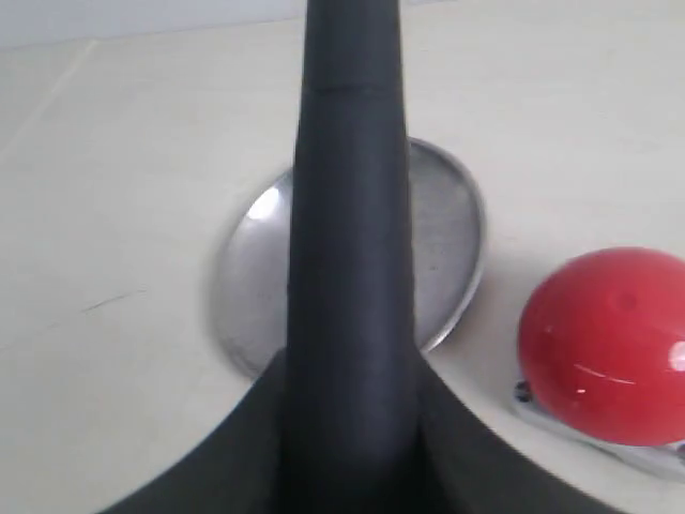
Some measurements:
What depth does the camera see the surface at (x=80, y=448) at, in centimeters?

Roughly 38 cm.

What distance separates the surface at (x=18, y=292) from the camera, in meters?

Close to 0.52 m.

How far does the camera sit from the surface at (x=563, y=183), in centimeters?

35 cm or so.

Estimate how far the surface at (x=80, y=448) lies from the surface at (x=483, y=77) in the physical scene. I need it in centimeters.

42 cm or so.

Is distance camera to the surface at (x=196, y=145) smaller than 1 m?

yep

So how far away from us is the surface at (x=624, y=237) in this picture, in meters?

The camera is 0.31 m from the surface at (x=624, y=237).

